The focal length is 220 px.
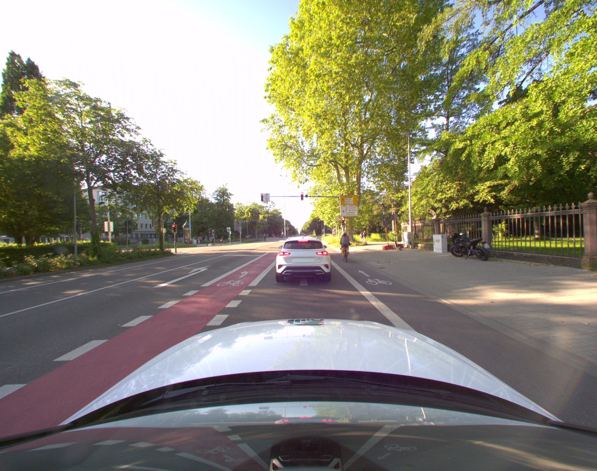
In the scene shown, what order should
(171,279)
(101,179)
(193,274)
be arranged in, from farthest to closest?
(101,179)
(193,274)
(171,279)

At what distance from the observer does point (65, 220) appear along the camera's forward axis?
18735 mm

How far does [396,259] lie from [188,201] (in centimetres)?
2127

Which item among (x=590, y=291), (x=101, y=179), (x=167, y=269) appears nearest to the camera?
(x=590, y=291)

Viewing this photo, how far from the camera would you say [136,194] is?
18.3 meters

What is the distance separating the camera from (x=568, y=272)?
6.31m

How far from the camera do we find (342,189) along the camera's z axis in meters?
23.8

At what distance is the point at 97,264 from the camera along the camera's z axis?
14.1m

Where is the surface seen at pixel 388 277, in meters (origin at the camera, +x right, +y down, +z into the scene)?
(3.08, 1.52, 8.02)

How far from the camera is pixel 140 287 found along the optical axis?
6.83m

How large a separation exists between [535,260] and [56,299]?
1492cm

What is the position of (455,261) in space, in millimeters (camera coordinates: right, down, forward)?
(6504, 1162, 9475)

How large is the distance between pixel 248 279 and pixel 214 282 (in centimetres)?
112

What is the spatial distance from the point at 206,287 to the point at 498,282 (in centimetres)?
816

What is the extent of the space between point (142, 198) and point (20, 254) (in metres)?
8.03

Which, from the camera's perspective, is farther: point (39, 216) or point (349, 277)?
point (39, 216)

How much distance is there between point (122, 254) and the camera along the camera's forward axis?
56.8 feet

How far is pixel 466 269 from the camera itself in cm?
794

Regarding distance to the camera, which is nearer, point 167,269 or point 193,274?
point 193,274

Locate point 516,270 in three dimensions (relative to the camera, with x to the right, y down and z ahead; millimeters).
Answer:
(6783, 1140, 7087)

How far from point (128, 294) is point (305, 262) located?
493 centimetres

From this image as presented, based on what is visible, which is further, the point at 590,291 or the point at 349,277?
the point at 349,277

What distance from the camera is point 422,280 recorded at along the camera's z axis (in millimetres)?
7128
